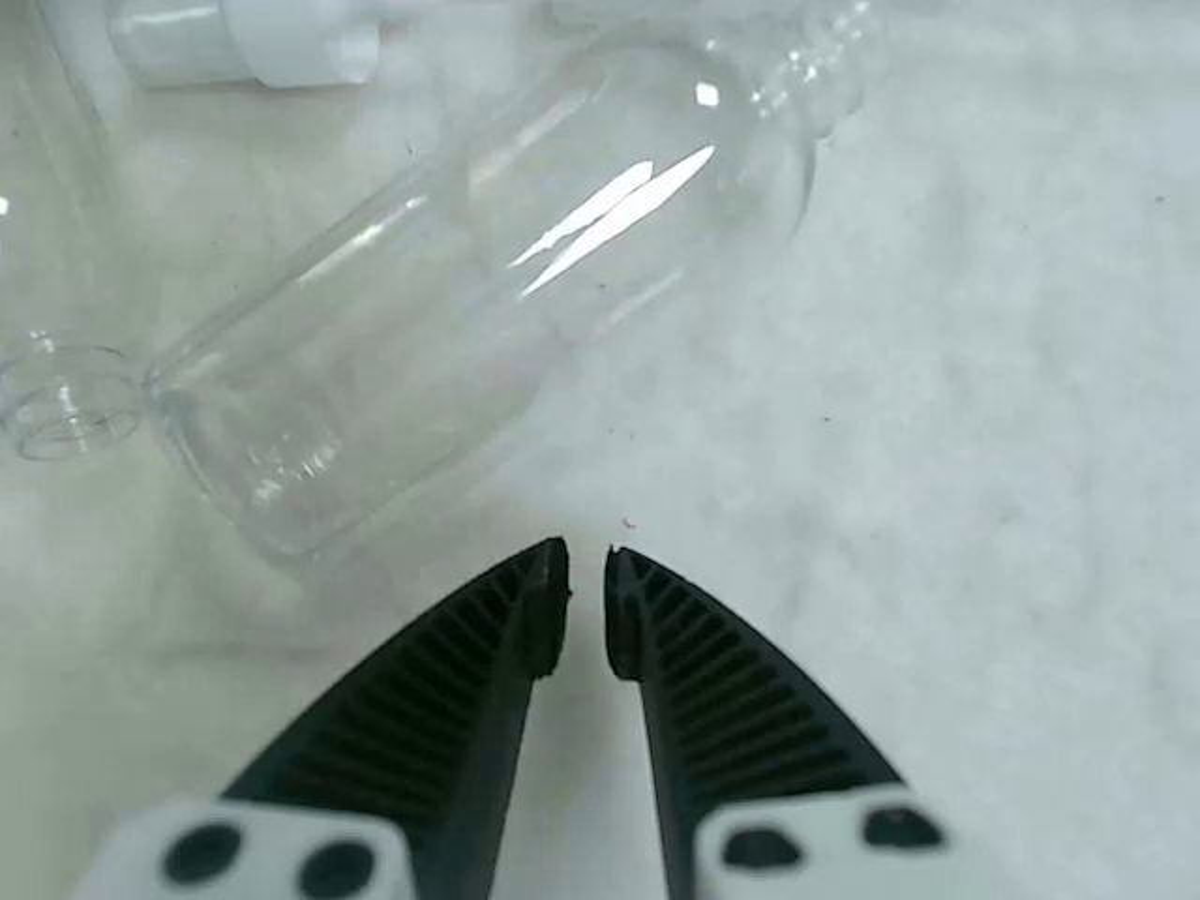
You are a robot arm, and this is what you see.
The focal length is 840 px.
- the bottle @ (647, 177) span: 6.7 in.
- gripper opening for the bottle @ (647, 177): 2.1 in.
